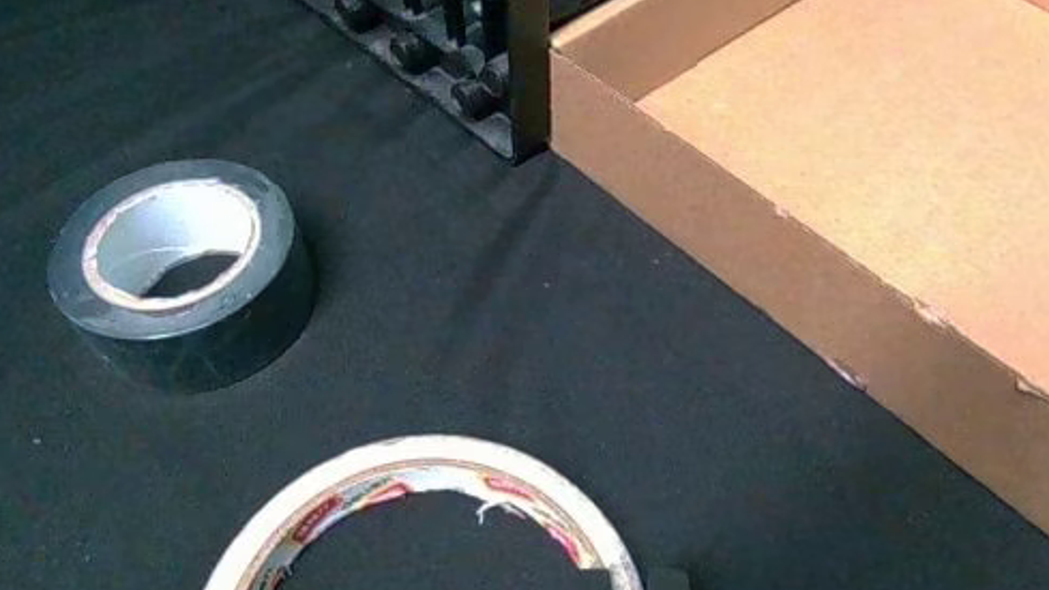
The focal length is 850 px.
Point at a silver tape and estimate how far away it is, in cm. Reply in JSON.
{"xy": [189, 333], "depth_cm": 19.5}
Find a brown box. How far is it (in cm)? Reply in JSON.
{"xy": [981, 172], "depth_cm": 26.6}
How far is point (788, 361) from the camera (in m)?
0.222
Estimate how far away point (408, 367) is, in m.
0.218
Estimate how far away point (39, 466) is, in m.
0.199
